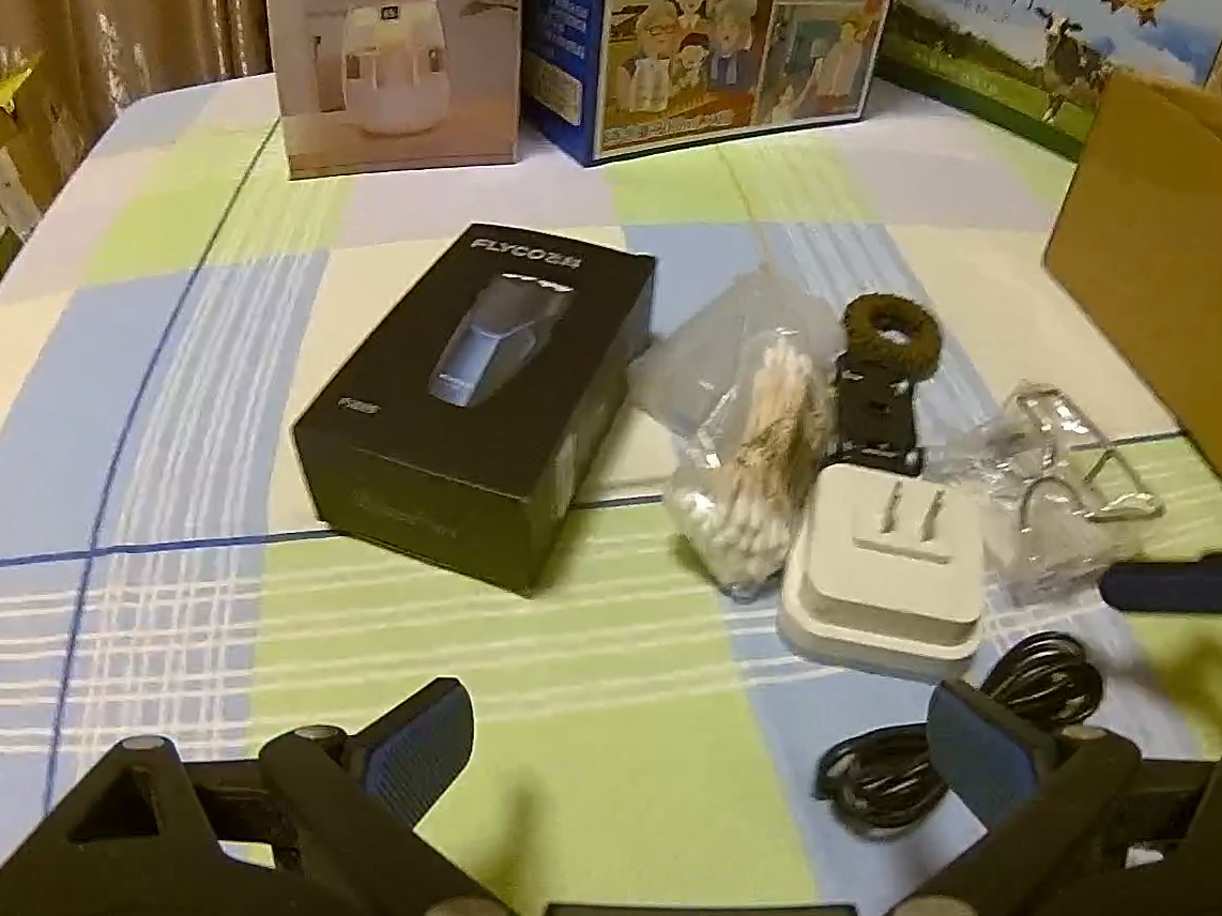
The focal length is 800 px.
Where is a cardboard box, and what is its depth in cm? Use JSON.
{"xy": [453, 439], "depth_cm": 21.8}
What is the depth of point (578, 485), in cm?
25.9
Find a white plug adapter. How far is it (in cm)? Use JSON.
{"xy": [886, 559], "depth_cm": 23.2}
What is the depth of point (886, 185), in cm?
45.0
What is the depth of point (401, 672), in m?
0.217
